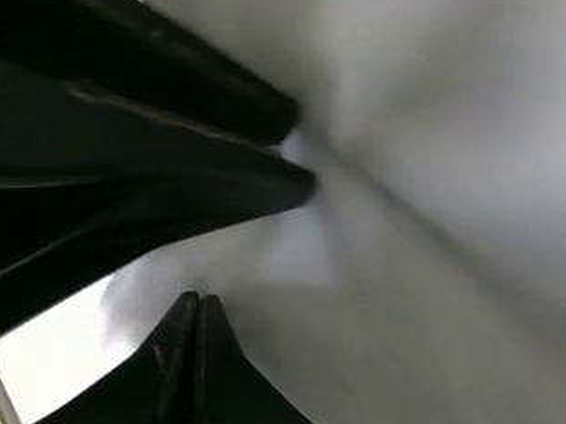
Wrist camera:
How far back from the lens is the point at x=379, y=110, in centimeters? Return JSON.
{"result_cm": 12.1}
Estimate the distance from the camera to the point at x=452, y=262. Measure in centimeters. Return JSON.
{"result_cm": 12.3}
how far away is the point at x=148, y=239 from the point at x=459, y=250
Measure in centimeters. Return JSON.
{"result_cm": 5.5}
